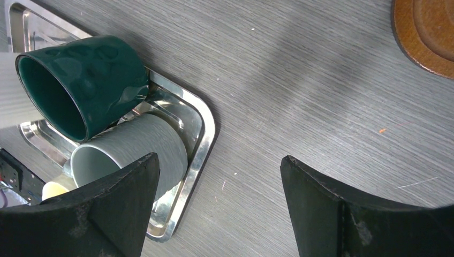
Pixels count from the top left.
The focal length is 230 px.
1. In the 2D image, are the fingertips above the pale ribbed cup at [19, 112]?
No.
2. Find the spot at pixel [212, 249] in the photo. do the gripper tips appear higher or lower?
Higher.
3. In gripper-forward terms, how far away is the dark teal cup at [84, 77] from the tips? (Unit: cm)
8.5
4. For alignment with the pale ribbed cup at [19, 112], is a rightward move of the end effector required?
No.
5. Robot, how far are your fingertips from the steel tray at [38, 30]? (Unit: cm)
34.4
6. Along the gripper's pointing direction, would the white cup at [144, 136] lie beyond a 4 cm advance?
Yes.
